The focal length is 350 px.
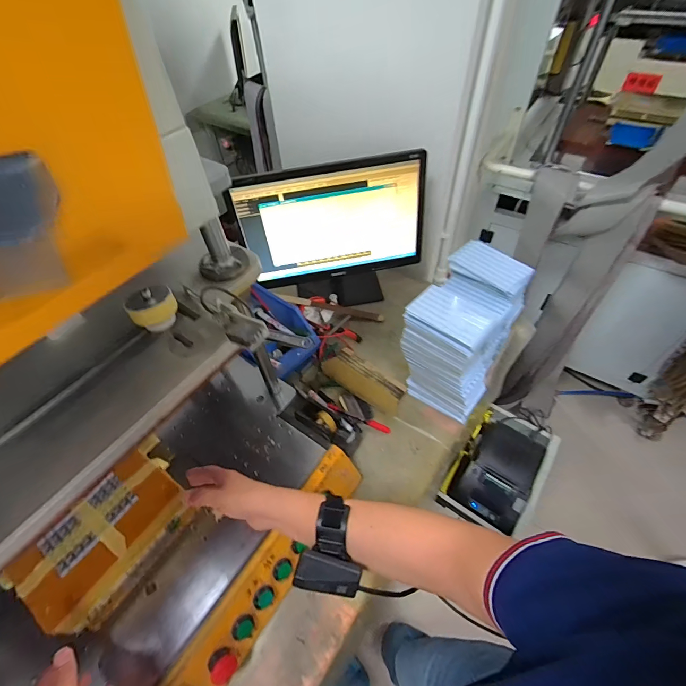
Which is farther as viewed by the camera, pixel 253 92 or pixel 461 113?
pixel 253 92

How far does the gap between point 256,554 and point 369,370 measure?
416 mm

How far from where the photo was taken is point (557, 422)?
54.28 inches

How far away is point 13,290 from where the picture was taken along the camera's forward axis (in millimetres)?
190

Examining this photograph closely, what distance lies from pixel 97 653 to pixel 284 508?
1.134 ft

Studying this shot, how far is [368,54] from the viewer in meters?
0.826

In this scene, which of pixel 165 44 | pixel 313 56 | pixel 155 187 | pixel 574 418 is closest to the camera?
pixel 155 187

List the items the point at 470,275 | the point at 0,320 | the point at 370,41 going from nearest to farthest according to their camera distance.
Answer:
the point at 0,320, the point at 470,275, the point at 370,41

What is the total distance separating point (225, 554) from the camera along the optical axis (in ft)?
1.770

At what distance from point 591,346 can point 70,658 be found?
67.25 inches

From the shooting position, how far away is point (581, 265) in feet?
3.341

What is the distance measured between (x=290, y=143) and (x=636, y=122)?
1.098m

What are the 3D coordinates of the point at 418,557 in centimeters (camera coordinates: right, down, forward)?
(7.9, 22.5, 36.6)

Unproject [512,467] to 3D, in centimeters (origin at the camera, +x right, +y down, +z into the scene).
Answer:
(38.8, 28.5, 80.1)

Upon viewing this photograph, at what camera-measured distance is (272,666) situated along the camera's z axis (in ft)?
1.689

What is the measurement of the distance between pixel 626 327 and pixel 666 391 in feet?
0.796

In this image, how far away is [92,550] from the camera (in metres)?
0.463

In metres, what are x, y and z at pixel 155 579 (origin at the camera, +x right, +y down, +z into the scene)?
(-0.283, 0.356, 0.528)

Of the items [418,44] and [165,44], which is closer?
[418,44]

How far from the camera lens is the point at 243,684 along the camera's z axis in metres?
0.502

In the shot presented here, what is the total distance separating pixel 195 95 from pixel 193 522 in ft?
7.667

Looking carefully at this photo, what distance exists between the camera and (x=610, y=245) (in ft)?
3.053
